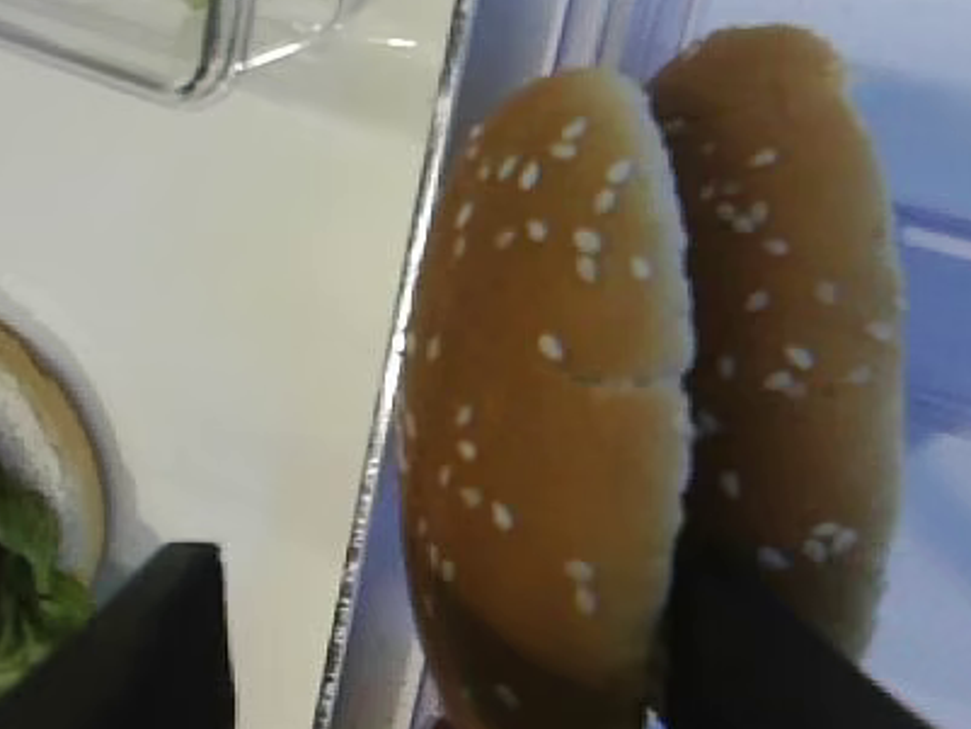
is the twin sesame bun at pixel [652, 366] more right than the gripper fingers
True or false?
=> true
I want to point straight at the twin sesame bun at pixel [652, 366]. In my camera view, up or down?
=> up
